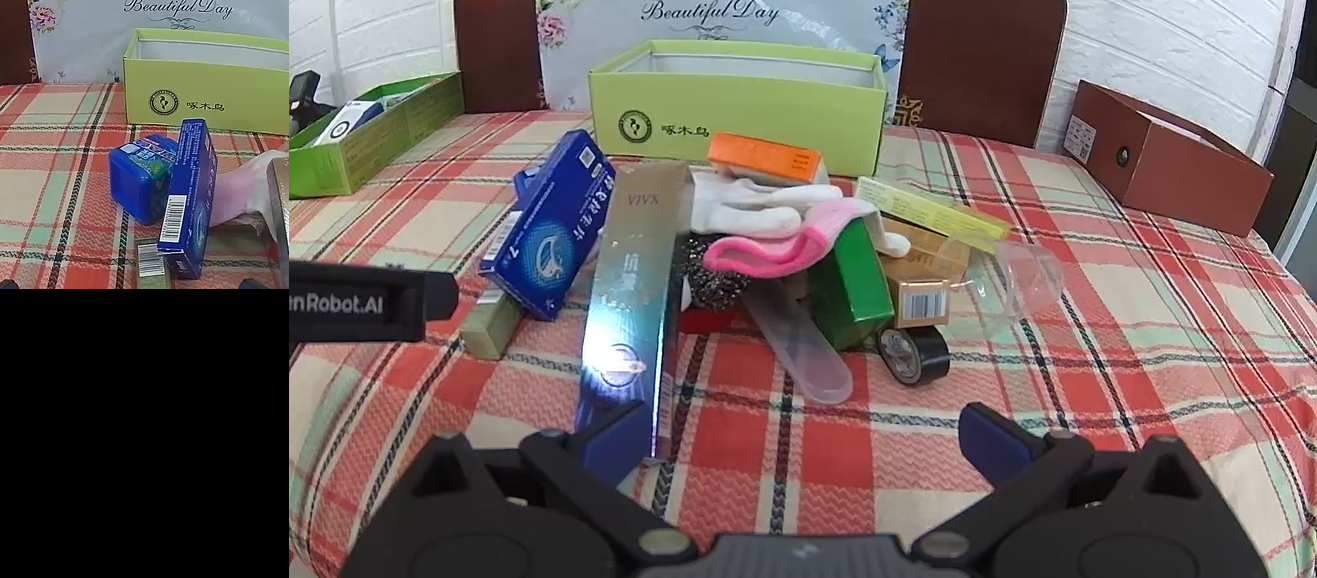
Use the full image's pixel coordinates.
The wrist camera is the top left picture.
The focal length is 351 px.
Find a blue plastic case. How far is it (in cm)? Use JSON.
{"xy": [141, 175], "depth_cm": 27.8}
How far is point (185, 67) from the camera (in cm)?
37.4
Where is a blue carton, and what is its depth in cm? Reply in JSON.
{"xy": [190, 204], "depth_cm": 23.0}
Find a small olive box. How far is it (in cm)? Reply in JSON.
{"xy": [155, 284], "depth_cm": 22.8}
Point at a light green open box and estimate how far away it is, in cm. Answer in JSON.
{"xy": [232, 90], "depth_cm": 38.6}
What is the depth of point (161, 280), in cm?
22.9
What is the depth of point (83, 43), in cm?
54.3
